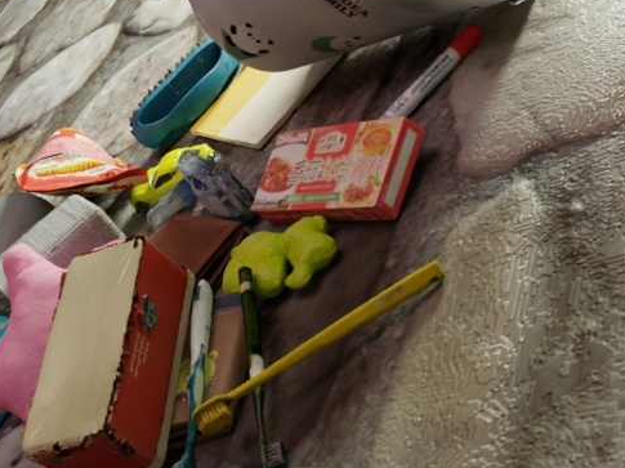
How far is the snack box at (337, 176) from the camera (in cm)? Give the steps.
Edge pixels: (263, 169), (415, 167)
Physical size across the line of sight ≈ 11.8 cm
Size in the image = sqrt((415 - 263)^2 + (169 - 167)^2) = 152 px
Focal length ≈ 1180 px
Depth = focal length * physical size / size in the image = 1180 * 11.8 / 152 = 91.6 cm
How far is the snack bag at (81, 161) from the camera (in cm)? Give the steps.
Edge pixels: (17, 170), (147, 169)
Physical size across the line of sight ≈ 13.2 cm
Size in the image = sqrt((147 - 17)^2 + (170 - 169)^2) = 130 px
Depth = focal length * physical size / size in the image = 1180 * 13.2 / 130 = 119.8 cm
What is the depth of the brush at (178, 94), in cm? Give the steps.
Edge pixels: (137, 141), (226, 53)
Physical size across the line of sight ≈ 13.0 cm
Size in the image = sqrt((226 - 137)^2 + (141 - 53)^2) = 125 px
Depth = focal length * physical size / size in the image = 1180 * 13.0 / 125 = 122.7 cm
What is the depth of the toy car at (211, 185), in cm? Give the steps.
Edge pixels: (182, 151), (249, 222)
Physical size across the line of sight ≈ 8.5 cm
Size in the image = sqrt((249 - 182)^2 + (222 - 151)^2) = 98 px
Depth = focal length * physical size / size in the image = 1180 * 8.5 / 98 = 102.3 cm
